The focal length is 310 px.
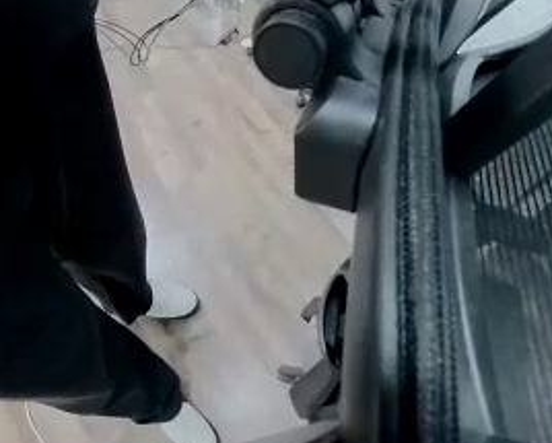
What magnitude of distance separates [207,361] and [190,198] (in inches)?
26.87

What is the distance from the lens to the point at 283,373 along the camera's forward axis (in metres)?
1.038

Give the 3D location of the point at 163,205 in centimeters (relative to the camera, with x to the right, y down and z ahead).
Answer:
(-47.5, -7.4, 140.5)

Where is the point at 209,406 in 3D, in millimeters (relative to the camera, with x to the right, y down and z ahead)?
(-262, 598, 989)

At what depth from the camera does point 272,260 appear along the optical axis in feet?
4.266

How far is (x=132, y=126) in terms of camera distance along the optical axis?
1659 mm

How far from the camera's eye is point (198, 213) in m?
1.398

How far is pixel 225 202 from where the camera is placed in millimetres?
1440

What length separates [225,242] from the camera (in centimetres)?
133.2

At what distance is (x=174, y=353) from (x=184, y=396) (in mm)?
151

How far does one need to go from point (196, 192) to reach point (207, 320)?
56.8cm

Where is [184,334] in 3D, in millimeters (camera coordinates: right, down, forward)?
(-340, 384, 1118)

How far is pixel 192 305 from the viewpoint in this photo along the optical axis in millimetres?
1152

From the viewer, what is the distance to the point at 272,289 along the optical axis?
1.229 meters

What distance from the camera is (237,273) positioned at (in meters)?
1.261

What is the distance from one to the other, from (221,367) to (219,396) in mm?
98
